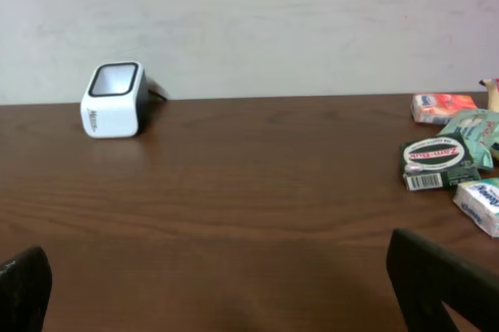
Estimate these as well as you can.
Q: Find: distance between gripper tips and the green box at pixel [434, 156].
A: ~0.359 m
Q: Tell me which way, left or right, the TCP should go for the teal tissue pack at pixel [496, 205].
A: Right
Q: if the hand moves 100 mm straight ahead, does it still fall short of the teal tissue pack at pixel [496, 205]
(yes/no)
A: Yes
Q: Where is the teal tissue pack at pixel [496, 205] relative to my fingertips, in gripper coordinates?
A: 0.258 m right, 0.099 m down, 0.178 m forward
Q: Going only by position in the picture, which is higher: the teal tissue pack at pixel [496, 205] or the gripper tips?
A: The teal tissue pack at pixel [496, 205]
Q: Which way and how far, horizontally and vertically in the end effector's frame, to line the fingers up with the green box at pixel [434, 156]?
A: 0.242 m right, 0.086 m down
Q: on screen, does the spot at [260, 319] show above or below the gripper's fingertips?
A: Below
